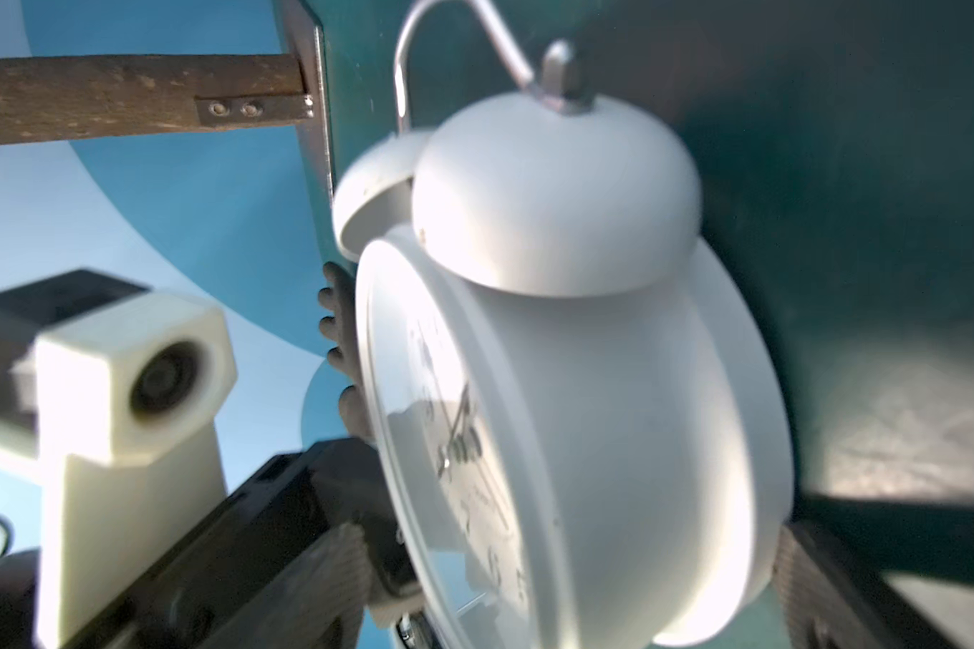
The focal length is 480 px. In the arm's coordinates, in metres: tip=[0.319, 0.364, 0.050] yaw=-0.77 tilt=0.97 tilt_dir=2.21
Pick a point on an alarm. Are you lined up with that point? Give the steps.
Alarm: pixel (578, 441)
Spot straight below the gripper: (694, 486)
Gap right in the image ~ 0.010 m, after correcting for the viewing angle (in raw pixels, the point is left of the landing spot)
Gap up in the image ~ 0.034 m
Image right, in the arm's axes = (cos(yaw), sin(yaw)) = (cos(-0.77), sin(-0.77)) = (0.718, -0.696)
Image up, in the arm's axes = (-sin(yaw), cos(yaw)) = (0.696, 0.718)
Move = gap right * image right + gap up * image up = 0.010 * (0.718, -0.696) + 0.034 * (0.696, 0.718) = (0.031, 0.017) m
New position = tip + move = (0.319, 0.364) + (0.031, 0.017) = (0.350, 0.381) m
Distance to move = sqrt(0.031**2 + 0.017**2) = 0.035 m
Lined up (within 0.02 m)? 0.035 >= 0.02, so no
